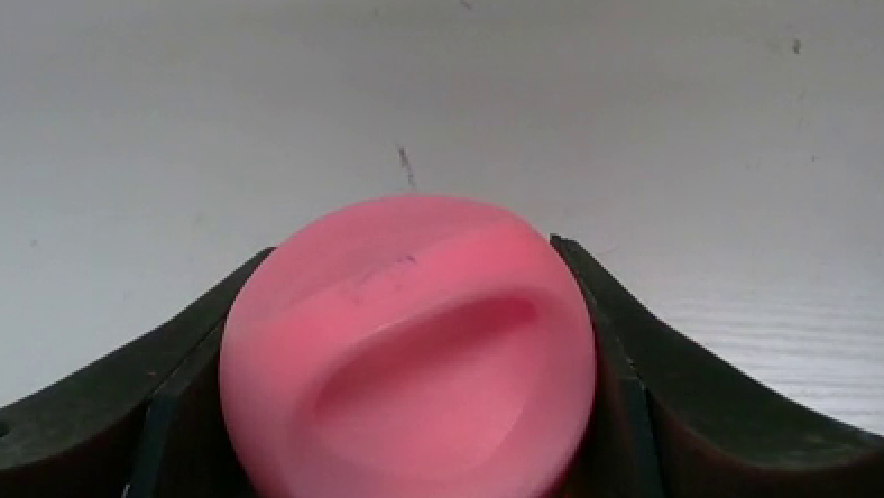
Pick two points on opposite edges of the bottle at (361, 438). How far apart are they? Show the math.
Real size ≈ 3.8 cm
Edges: (232, 438), (579, 438)
Apparent size = 579 − 232 = 347 px
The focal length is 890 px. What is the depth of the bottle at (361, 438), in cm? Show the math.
Depth = focal length × real size / apparent size = 890 × 3.8 / 347 = 9.7 cm
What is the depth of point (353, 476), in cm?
9.3
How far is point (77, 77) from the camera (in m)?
0.46
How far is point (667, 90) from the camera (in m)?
0.38
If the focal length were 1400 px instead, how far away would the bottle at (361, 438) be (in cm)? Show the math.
Depth = focal length × real size / apparent size = 1400 × 3.8 / 347 = 15.3 cm
